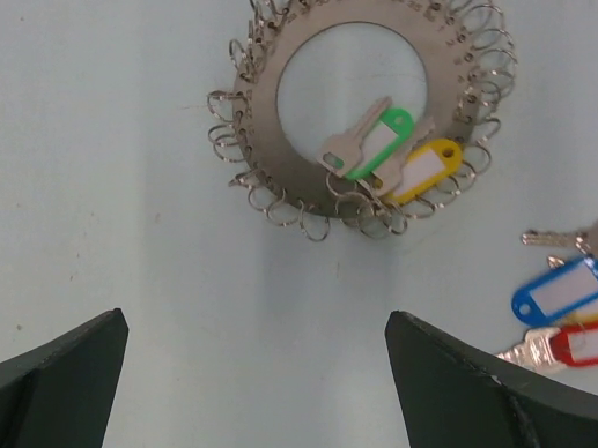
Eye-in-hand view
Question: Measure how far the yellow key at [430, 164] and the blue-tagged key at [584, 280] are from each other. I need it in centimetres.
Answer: Estimated: 9.9 cm.

